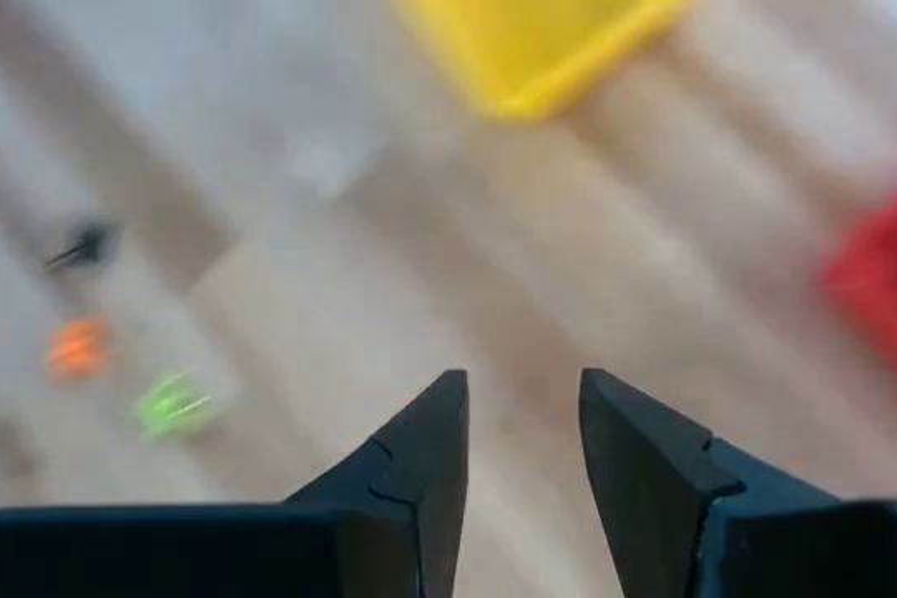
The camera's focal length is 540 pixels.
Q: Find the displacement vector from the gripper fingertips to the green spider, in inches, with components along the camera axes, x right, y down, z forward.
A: (-5.9, 1.2, 5.3)
